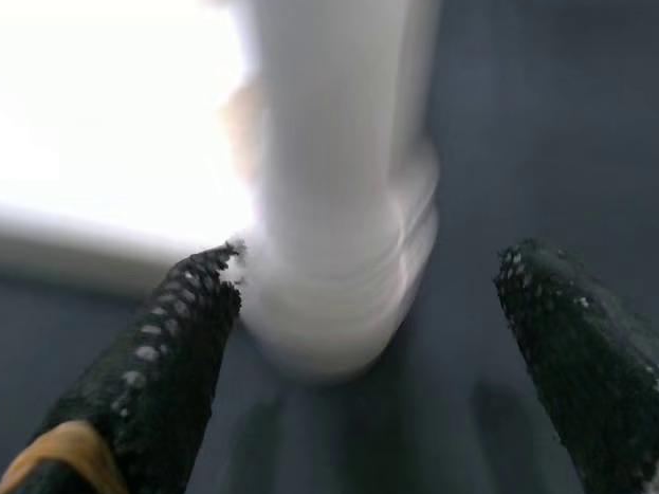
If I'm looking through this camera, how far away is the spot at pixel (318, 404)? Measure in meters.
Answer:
Looks like 0.146 m.
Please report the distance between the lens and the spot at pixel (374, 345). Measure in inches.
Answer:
It's about 5.1 in away.
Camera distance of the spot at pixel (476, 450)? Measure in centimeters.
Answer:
14.0 cm or so.
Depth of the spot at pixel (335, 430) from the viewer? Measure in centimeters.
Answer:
14.4 cm, roughly.
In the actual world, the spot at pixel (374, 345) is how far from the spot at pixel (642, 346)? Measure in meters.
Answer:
The distance is about 0.076 m.
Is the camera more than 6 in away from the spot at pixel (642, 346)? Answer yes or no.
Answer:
No
